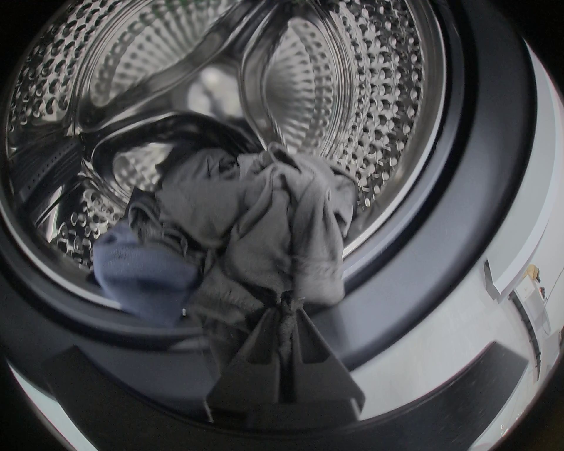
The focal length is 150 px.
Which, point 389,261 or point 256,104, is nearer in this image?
point 389,261

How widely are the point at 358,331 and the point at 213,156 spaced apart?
8.26 inches

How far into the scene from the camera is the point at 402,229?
0.320 feet

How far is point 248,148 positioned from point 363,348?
285 millimetres

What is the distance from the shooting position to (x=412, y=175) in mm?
93

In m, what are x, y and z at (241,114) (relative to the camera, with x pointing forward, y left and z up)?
(0.192, 0.058, 0.164)

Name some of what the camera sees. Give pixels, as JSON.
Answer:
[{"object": "blue garment", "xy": [140, 276]}, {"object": "grey garment", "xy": [264, 224]}, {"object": "perforated steel drum", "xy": [364, 88]}]

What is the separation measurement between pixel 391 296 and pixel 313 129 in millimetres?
351

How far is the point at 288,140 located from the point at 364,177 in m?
0.16

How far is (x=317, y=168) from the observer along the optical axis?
93 mm

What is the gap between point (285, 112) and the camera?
9.75 inches

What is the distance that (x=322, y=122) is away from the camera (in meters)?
0.30

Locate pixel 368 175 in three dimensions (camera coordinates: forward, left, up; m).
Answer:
(0.239, -0.155, 0.088)

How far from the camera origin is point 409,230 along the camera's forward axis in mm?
94

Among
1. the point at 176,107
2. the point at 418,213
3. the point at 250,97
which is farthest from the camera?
the point at 250,97

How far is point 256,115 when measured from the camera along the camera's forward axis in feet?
0.68

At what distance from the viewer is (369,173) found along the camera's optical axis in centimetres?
23.7

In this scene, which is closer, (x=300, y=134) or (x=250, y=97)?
(x=250, y=97)
